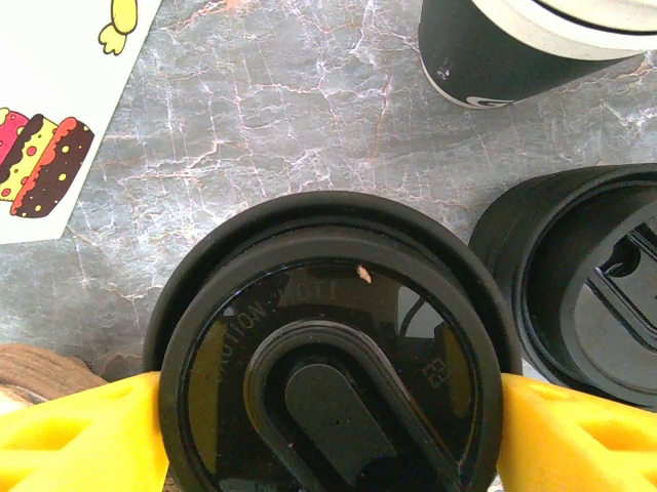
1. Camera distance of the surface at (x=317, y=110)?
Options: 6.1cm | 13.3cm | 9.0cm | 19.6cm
19.6cm
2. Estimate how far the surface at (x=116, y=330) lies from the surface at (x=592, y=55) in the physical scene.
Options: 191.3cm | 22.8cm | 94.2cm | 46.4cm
22.8cm
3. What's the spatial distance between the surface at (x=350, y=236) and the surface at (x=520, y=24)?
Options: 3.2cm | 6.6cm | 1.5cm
6.6cm
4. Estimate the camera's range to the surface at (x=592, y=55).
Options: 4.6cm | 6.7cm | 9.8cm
9.8cm
